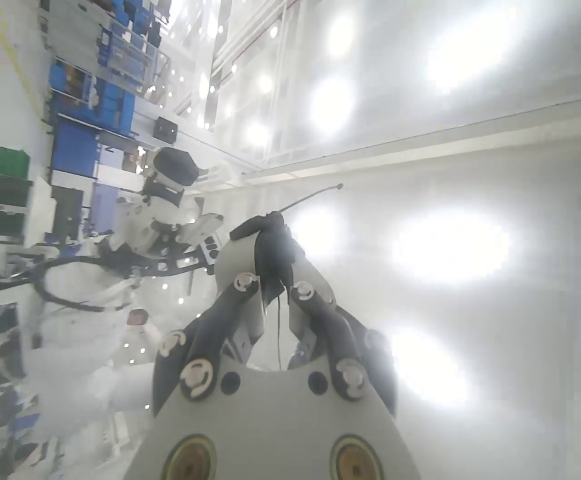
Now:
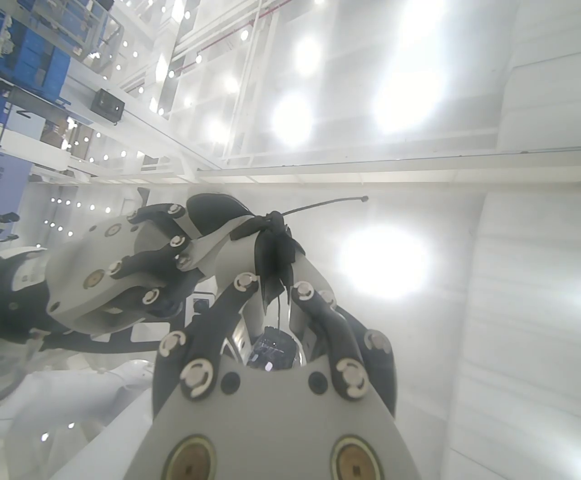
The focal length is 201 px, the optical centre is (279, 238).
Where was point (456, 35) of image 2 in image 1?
out of view
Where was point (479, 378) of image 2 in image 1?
out of view
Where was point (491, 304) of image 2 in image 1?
out of view
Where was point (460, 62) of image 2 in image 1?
out of view
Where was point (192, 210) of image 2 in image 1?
moved
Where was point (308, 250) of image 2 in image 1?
[357, 241]
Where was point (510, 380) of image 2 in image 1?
out of view
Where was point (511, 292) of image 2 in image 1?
out of view
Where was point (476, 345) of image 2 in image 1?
out of view
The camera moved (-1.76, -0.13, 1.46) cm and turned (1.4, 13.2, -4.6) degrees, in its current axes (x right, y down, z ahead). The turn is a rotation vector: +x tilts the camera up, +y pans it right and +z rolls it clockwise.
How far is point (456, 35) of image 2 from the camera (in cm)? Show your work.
Match in image 1: out of view, so can't triangulate
Depth ≈ 212.4 cm
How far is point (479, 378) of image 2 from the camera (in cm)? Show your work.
Match in image 1: out of view, so can't triangulate
Depth ≈ 139.2 cm
